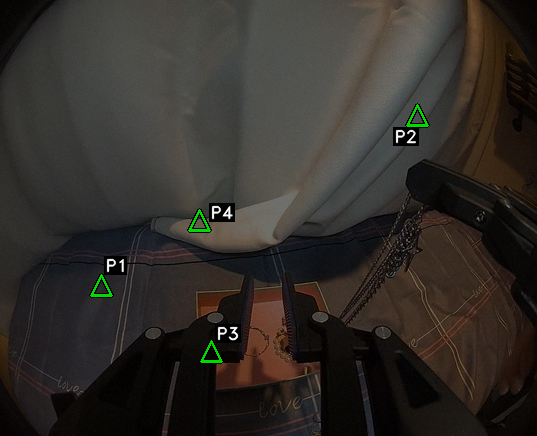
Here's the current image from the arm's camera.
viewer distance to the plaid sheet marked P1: 0.30 meters
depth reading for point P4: 0.41 meters
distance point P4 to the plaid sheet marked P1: 0.26 meters
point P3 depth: 0.06 meters
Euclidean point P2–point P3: 0.32 meters
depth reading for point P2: 0.19 meters
